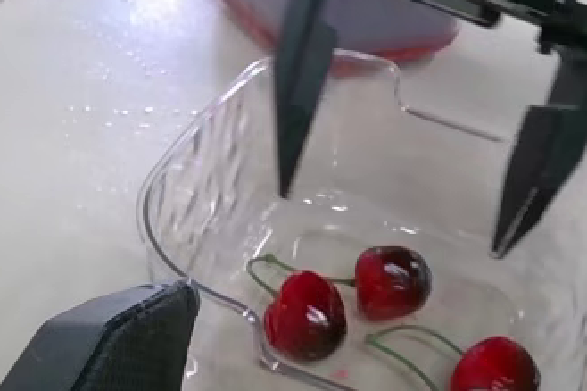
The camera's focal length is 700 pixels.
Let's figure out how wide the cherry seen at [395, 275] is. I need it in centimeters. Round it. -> Somewhere near 3 cm.
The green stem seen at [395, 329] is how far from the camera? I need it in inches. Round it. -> It's 11 in away.
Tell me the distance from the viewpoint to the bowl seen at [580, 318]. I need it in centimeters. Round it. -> I'd say 29 cm.
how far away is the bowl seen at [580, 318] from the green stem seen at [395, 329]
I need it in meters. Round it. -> Somewhere around 0.08 m.
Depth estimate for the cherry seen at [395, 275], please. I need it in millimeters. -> 262 mm.
